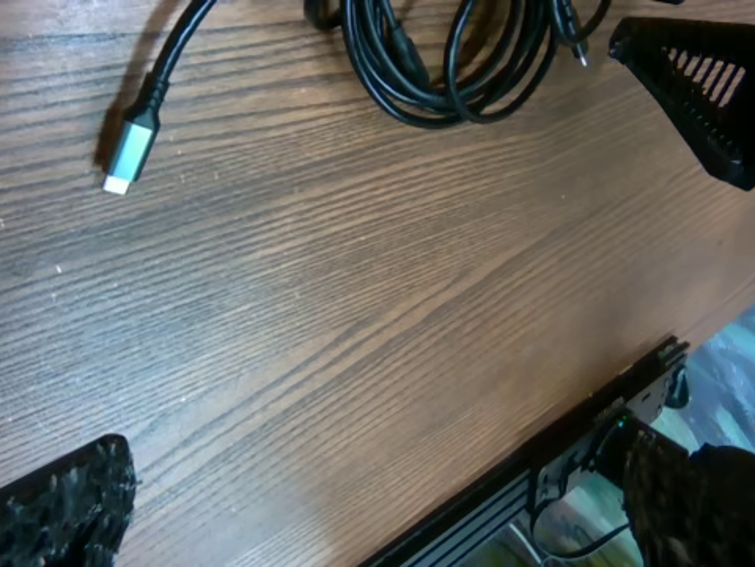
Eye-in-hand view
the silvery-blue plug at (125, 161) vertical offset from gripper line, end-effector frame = Up 3.5 cm.
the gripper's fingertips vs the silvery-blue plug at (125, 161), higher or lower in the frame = Lower.
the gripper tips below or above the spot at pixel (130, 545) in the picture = Above.
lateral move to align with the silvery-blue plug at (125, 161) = Left 8.5 cm.
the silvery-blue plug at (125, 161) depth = 16.7 cm.
